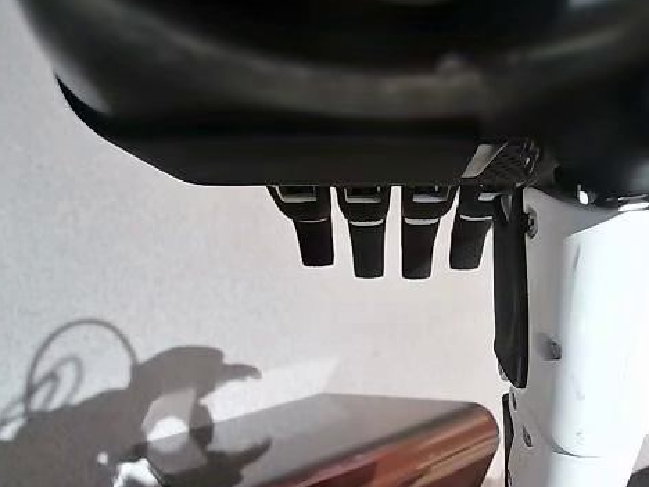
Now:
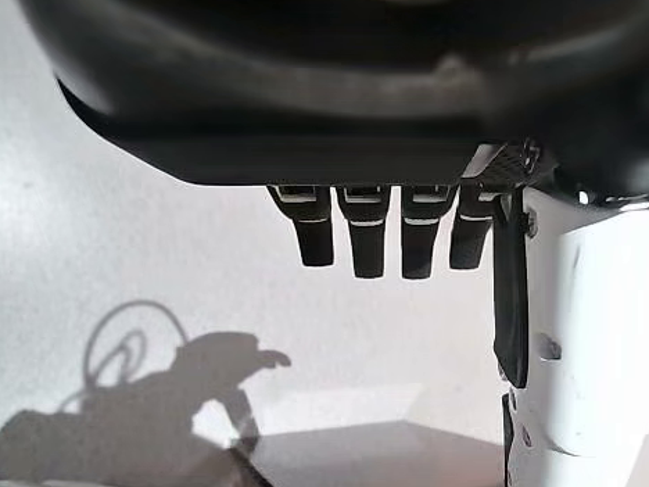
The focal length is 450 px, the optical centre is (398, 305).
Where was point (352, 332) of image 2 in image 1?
[257, 314]
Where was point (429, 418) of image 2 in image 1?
[349, 386]
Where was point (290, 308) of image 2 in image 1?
[184, 299]
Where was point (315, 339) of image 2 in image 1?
[217, 327]
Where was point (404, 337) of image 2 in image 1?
[312, 312]
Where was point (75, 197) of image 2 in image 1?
out of view
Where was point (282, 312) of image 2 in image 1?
[175, 305]
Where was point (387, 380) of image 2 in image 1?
[301, 357]
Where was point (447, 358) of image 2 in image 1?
[359, 326]
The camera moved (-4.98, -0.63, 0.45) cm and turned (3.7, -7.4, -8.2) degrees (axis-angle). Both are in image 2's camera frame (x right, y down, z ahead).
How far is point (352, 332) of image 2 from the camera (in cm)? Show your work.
In image 1: (257, 314)
Lens distortion: small
Corrected for the turn = (257, 314) rotated by (-3.7, 7.4, 8.2) degrees = (316, 327)
Disparity in x = 316 − 352 = -36 px
Pixels from centre = 316 − 398 = -82 px
Depth = (focal length × move right − pixels from centre × move ahead) ÷ disparity = (450 × (-4.98) − (-82) × 0.45) ÷ (-36) = (-2241 − (-36.9)) ÷ (-36) = -2204.1 ÷ (-36) = 61.2 cm
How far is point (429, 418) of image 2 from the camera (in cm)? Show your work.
In image 1: (349, 386)
Lens distortion: small
Corrected for the turn = (349, 386) rotated by (-3.7, 7.4, 8.2) degrees = (394, 412)
Disparity in x = 394 − 429 = -35 px
Pixels from centre = 394 − 398 = -4 px
Depth = (focal length × move right − pixels from centre × move ahead) ÷ disparity = (450 × (-4.98) − (-4) × 0.45) ÷ (-35) = (-2241 − (-1.8)) ÷ (-35) = -2239.2 ÷ (-35) = 64.0 cm
